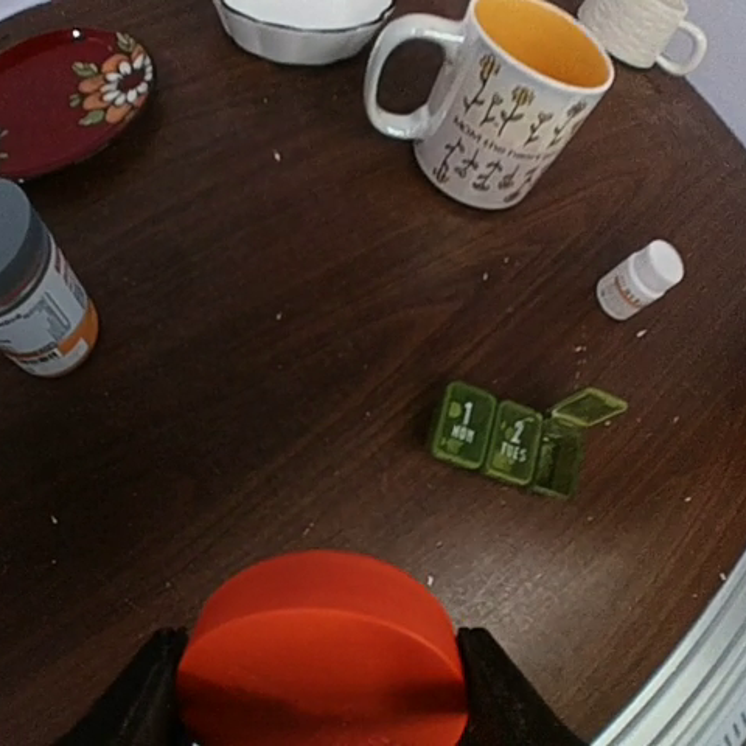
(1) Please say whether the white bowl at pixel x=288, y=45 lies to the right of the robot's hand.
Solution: no
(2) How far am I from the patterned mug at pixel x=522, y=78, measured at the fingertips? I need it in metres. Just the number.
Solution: 0.254
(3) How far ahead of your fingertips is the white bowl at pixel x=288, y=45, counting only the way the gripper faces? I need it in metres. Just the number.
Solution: 0.319
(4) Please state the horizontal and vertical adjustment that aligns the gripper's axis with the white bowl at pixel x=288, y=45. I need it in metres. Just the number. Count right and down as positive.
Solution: [-0.023, -0.176]
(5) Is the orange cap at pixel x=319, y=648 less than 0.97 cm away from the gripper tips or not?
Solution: no
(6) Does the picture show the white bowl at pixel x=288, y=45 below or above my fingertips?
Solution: above
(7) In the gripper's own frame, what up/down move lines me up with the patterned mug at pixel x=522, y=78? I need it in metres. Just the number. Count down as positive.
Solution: -0.137
